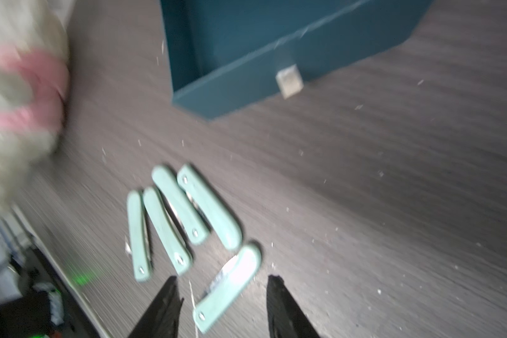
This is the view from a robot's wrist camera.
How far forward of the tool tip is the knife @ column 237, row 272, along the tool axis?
~0.08 m
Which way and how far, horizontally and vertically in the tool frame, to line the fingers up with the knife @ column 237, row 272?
0.01 m right and 0.09 m down
